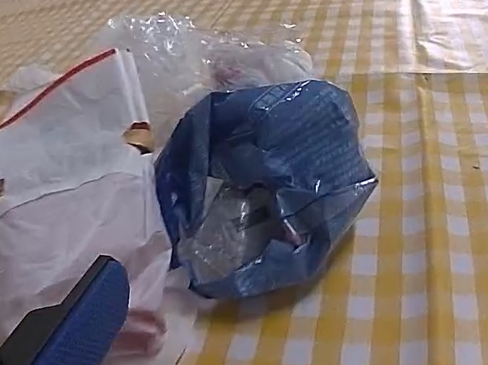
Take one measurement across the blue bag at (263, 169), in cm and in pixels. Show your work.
Actual size ≈ 8.0 cm
Edge pixels: (246, 88), (288, 285)
Size in the image = sqrt((288 - 246)^2 + (285 - 88)^2) = 201 px
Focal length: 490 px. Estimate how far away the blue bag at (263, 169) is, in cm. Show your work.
Distance = focal length * actual size / size in the image = 490 * 8.0 / 201 = 19.5 cm
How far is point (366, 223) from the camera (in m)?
0.222
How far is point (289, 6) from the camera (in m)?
0.476
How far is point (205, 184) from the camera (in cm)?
19.6
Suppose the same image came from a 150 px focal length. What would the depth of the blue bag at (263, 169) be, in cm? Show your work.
Distance = focal length * actual size / size in the image = 150 * 8.0 / 201 = 6.0 cm
